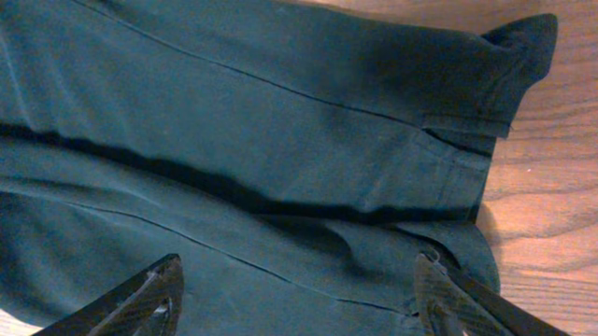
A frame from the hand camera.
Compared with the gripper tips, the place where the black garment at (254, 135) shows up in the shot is higher.
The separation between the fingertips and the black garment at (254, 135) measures 12.2 centimeters.
